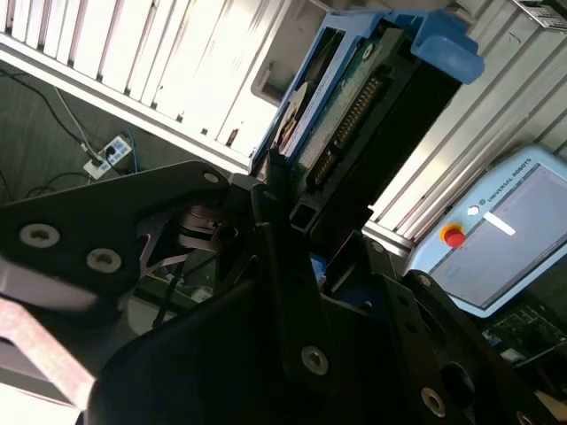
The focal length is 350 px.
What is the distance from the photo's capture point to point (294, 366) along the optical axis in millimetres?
61

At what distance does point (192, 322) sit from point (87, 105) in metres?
1.550

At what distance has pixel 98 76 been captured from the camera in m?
0.490

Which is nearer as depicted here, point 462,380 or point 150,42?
point 462,380

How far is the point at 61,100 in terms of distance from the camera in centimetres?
135.2

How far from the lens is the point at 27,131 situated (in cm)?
141.7

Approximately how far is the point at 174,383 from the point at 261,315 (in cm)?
2.4

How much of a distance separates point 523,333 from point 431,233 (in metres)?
1.703

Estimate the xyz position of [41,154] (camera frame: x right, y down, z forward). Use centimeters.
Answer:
(-101.4, -23.8, 146.6)

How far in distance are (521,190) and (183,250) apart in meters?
0.579

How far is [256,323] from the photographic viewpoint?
75 millimetres

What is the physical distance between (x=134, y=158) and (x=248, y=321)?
1.527 m

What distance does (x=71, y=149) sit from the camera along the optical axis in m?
1.452

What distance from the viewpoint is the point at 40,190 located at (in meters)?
1.554

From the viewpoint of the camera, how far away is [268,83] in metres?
0.477

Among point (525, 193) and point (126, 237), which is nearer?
point (126, 237)

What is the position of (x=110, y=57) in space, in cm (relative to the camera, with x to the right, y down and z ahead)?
(-23.3, -20.8, 47.4)

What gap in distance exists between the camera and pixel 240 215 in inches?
4.50

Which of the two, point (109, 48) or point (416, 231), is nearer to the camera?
point (109, 48)

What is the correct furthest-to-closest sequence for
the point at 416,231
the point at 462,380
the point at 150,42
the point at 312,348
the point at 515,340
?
the point at 515,340 → the point at 416,231 → the point at 150,42 → the point at 462,380 → the point at 312,348

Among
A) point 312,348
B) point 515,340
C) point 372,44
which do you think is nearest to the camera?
point 312,348

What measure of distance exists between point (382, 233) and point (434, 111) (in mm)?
537

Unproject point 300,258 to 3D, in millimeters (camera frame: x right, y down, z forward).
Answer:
(5, 12, 91)
